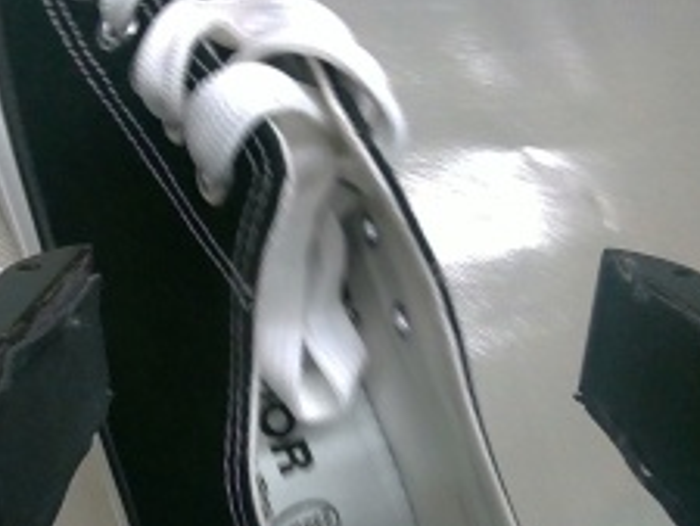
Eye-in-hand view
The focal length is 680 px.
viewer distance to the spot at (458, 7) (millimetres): 448
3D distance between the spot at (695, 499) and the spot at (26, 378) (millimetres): 82
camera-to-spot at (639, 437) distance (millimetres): 95
